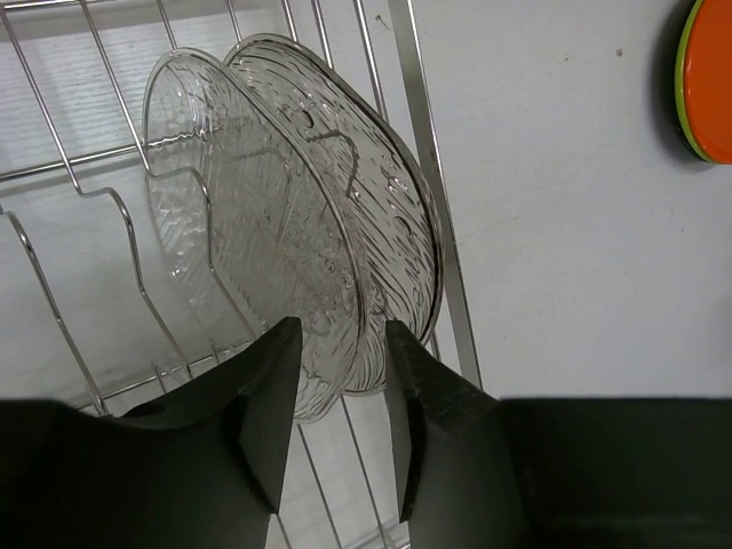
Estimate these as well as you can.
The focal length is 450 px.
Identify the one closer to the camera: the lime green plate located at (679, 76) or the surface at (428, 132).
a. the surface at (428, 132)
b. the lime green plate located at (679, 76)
a. the surface at (428, 132)
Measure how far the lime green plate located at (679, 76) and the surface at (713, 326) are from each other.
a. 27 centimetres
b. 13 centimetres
a. 27 centimetres
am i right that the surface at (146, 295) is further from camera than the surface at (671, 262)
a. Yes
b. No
b. No
